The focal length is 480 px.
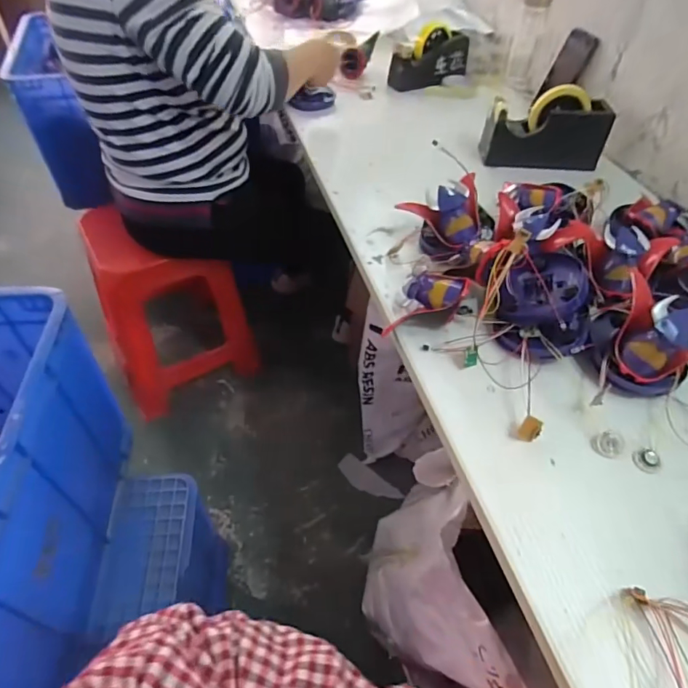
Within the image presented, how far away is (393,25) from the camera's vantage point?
3.970 feet

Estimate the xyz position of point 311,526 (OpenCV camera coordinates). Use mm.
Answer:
(-77, 436, 1137)

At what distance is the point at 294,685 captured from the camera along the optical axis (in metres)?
0.299

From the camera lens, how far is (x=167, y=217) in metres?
0.960

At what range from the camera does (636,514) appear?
0.447 meters

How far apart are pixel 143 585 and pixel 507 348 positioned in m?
0.628

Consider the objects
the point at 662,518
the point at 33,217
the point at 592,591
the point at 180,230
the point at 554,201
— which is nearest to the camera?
the point at 592,591

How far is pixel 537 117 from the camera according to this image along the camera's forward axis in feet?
2.650

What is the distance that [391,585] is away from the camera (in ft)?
2.420

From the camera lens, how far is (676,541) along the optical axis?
0.431 meters

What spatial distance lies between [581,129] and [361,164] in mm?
381

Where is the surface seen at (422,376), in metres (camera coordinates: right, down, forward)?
(0.090, 0.037, 0.543)

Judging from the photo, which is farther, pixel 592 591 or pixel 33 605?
pixel 33 605

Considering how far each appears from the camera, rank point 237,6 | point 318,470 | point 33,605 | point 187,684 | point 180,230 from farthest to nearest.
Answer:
point 237,6, point 318,470, point 180,230, point 33,605, point 187,684

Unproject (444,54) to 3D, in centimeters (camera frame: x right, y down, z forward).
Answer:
(21.9, -63.3, 104.1)

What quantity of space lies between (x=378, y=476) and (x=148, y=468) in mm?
581

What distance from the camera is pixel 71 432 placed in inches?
25.09

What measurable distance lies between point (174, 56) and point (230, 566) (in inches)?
38.94

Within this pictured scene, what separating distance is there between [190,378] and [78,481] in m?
0.611

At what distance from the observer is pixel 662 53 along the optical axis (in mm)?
749

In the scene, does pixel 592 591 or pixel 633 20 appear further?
pixel 633 20

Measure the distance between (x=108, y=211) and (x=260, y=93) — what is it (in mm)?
570

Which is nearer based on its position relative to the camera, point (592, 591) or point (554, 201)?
point (592, 591)
